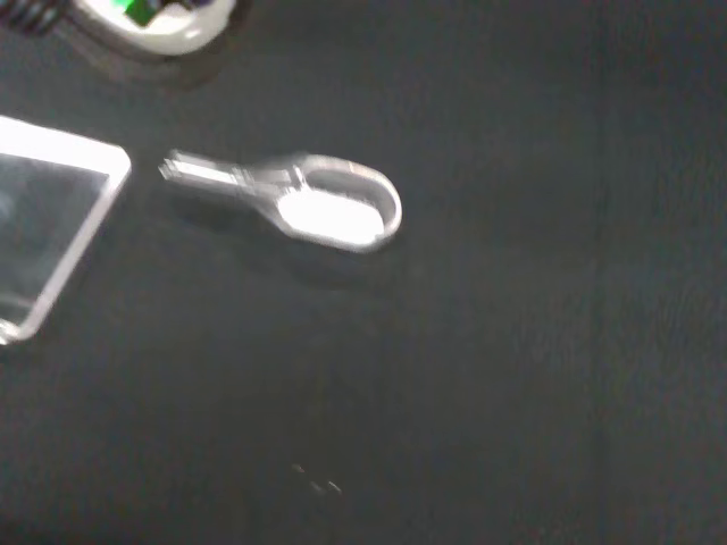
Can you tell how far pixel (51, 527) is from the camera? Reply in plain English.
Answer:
Roughly 23.5cm from the viewpoint.
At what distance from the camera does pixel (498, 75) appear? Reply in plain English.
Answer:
About 36.9cm.
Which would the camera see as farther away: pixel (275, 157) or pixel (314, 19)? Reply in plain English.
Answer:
Pixel (314, 19) is the more distant one.
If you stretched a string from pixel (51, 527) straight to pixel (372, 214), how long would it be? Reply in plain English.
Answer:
Best guess: 17.1cm.
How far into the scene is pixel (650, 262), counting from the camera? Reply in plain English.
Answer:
Around 31.7cm.
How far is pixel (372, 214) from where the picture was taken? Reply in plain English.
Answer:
The camera is 30.5cm from pixel (372, 214).
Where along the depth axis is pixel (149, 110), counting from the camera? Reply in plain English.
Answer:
I'd estimate 33.3cm.
